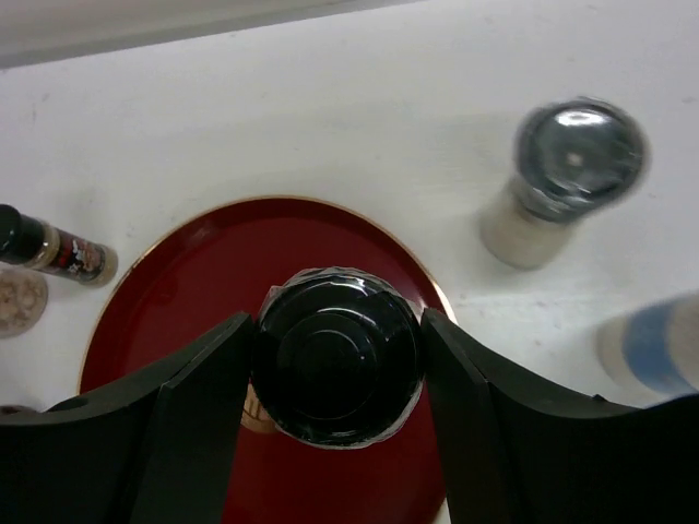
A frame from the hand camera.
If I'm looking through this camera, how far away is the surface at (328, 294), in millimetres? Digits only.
136
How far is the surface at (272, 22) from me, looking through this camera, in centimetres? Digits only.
43.8
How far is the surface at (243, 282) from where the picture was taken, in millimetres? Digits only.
362
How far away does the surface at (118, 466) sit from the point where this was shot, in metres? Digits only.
0.064
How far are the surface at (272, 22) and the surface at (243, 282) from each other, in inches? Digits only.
10.8
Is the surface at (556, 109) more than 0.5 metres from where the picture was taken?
No
